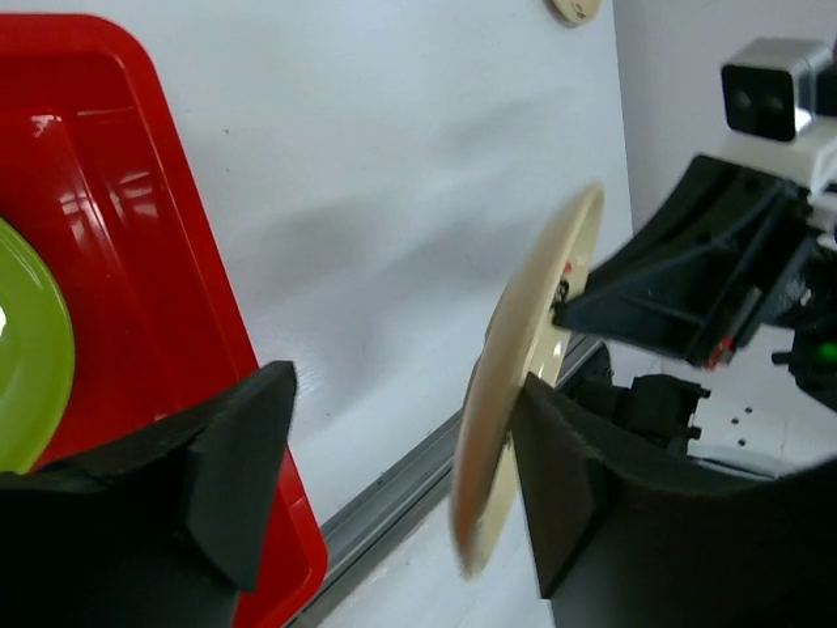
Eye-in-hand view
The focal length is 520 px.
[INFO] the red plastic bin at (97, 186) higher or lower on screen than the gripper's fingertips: Higher
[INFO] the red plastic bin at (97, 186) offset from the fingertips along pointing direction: 0.125 metres
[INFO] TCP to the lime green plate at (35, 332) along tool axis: 0.046 metres
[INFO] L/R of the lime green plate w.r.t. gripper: Left
